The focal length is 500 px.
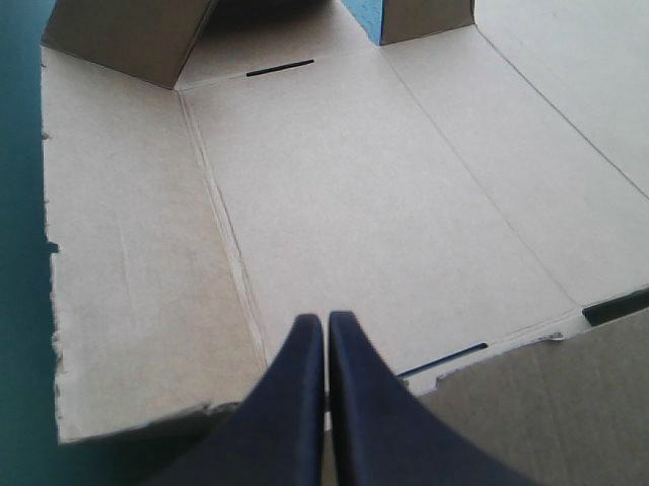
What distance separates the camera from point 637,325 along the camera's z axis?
21.5cm

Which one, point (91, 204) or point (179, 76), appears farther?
point (179, 76)

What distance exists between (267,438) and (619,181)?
359 mm

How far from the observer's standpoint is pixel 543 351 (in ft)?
0.683

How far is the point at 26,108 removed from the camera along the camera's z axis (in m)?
0.396

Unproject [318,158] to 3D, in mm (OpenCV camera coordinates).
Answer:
(-1, -44, 363)

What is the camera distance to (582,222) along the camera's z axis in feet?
1.080

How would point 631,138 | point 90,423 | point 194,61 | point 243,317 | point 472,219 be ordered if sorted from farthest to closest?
point 194,61
point 631,138
point 472,219
point 243,317
point 90,423

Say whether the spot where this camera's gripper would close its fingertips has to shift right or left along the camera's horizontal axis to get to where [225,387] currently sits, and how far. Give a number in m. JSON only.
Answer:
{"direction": "left", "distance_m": 0.047}

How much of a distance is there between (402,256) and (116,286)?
164mm

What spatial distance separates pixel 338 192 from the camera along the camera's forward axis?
0.344 metres

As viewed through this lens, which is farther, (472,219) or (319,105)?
(319,105)

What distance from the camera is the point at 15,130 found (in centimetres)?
38.0

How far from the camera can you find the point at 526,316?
0.287 metres

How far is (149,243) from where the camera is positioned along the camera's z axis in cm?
27.6

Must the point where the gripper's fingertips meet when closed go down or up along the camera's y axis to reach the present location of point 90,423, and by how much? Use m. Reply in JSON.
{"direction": "down", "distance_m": 0.046}

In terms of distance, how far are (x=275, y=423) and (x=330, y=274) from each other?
0.752 feet

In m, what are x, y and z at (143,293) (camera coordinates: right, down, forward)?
(-0.088, 0.037, 0.249)

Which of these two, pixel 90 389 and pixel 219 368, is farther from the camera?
pixel 219 368

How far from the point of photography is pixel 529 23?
475 mm

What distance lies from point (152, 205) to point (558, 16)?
417 millimetres

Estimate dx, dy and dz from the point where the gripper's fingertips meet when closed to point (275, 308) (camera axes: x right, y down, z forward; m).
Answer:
(-0.028, 0.020, 0.169)

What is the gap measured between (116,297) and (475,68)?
343 millimetres

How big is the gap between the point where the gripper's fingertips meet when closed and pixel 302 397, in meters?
0.040

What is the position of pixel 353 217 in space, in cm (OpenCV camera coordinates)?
(2.1, -0.1, 33.0)

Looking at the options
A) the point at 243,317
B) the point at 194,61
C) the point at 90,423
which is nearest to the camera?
the point at 90,423

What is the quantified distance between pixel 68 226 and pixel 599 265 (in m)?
0.302
